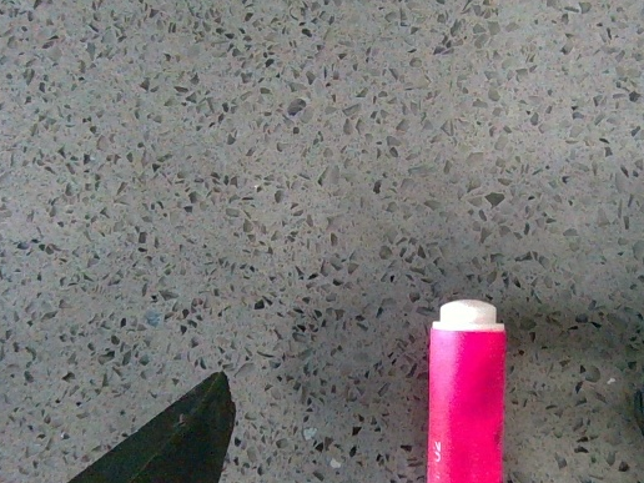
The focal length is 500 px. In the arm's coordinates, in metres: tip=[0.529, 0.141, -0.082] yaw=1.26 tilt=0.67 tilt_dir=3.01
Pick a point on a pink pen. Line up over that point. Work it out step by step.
Pink pen: at (467, 473)
Spot straight below the gripper: (425, 389)
Gap right in the picture ≈ 0.008 m
Gap up in the picture ≈ -0.015 m
Picture right, in the arm's axes = (cos(yaw), sin(yaw)) = (cos(1.26), sin(1.26)) = (0.306, 0.952)
Picture up, in the arm's axes = (-sin(yaw), cos(yaw)) = (-0.952, 0.306)
Move = gap right * picture right + gap up * picture up = 0.008 * (0.306, 0.952) + (-0.015) * (-0.952, 0.306) = (0.017, 0.003) m
New position = tip + move = (0.529, 0.141) + (0.017, 0.003) = (0.546, 0.144) m
Distance to move = sqrt(0.017^2 + 0.003^2) = 0.017 m
Lined up to begin with (within 0.02 m)? 0.017 < 0.02, so yes
